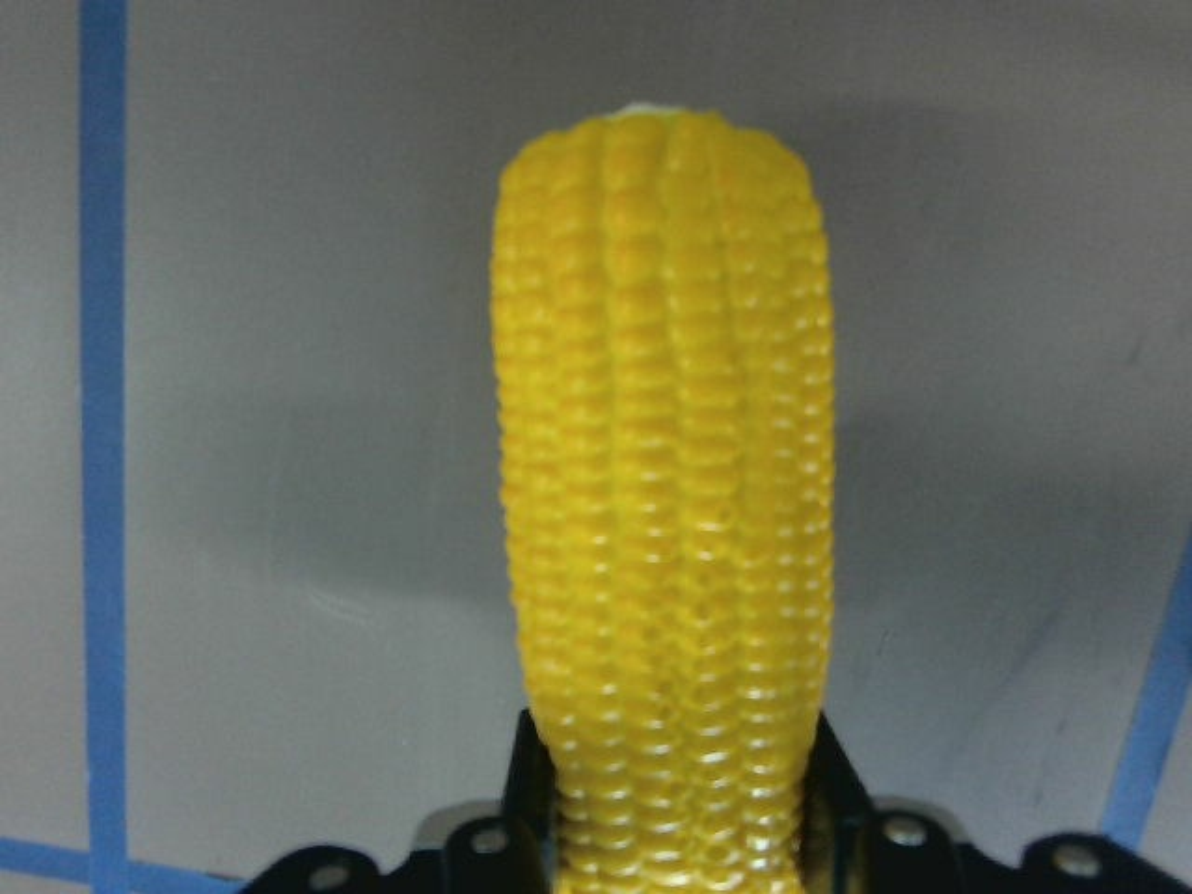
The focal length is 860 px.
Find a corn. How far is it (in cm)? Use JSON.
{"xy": [663, 308], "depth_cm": 10.7}
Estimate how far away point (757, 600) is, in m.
0.113
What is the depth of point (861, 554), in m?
0.184
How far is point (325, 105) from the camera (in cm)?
17.1
